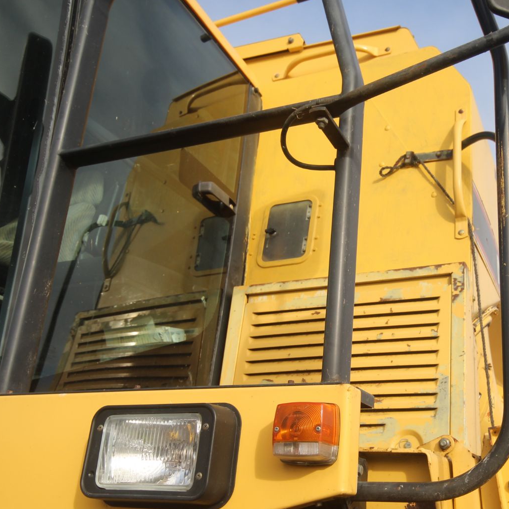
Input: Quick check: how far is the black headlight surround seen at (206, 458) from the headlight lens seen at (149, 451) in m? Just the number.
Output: 0.10
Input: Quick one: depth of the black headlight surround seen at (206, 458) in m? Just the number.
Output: 1.09
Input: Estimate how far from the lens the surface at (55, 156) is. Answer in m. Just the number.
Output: 1.39
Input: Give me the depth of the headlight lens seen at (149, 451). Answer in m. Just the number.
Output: 1.13
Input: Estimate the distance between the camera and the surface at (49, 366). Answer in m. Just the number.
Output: 1.43
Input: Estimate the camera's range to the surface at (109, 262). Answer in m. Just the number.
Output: 1.61
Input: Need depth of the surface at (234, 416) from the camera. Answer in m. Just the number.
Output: 1.13
